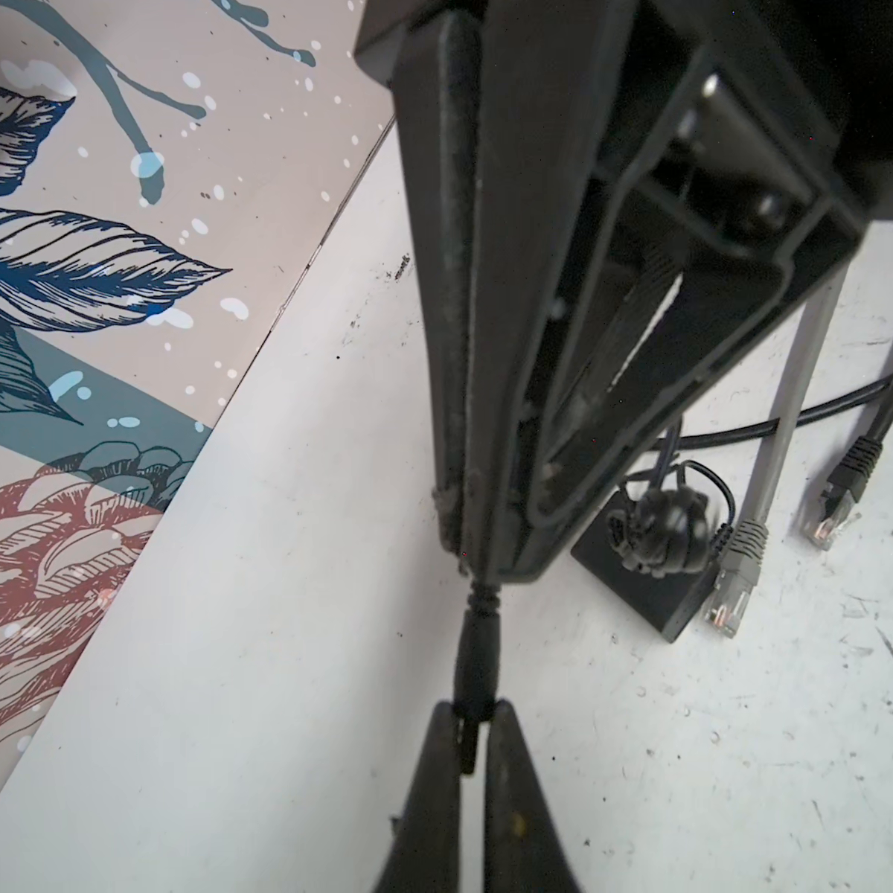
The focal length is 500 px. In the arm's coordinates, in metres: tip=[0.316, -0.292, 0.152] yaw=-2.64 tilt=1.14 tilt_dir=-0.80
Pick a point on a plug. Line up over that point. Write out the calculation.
Plug: pixel (477, 651)
Where the gripper would land: (644, 763)
Error right in the picture ≈ 0.007 m (measured in the arm's xy plane; from this camera angle, the point appears left of the landing spot)
Error up in the picture ≈ 0.010 m
Picture right, in the arm's axes = (cos(yaw), sin(yaw)) = (cos(-2.64), sin(-2.64)) = (-0.877, -0.481)
Picture up, in the arm's axes = (-sin(yaw), cos(yaw)) = (0.481, -0.877)
Move = error right * picture right + error up * picture up = 0.007 * (-0.877, -0.481) + 0.010 * (0.481, -0.877) = (-0.001, -0.012) m
Goal = tip + move = (0.316, -0.292) + (-0.001, -0.012) = (0.315, -0.304) m
Distance to move = sqrt((-0.001)^2 + (-0.012)^2) = 0.012 m
Lined up already (within 0.02 m)? 0.012 < 0.02, so yes
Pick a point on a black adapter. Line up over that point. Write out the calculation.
Black adapter: pixel (646, 592)
Where the gripper would land: (644, 763)
Error right in the picture ≈ 0.014 m
Error up in the picture ≈ 0.057 m
Picture right, in the arm's axes = (cos(yaw), sin(yaw)) = (cos(-2.64), sin(-2.64)) = (-0.877, -0.481)
Picture up, in the arm's axes = (-sin(yaw), cos(yaw)) = (0.481, -0.877)
Move = error right * picture right + error up * picture up = 0.014 * (-0.877, -0.481) + 0.057 * (0.481, -0.877) = (0.015, -0.057) m
Goal = tip + move = (0.316, -0.292) + (0.015, -0.057) = (0.331, -0.349) m
Distance to move = sqrt(0.015^2 + (-0.057)^2) = 0.059 m
Lined up already (within 0.02 m)? 0.059 >= 0.02, so no
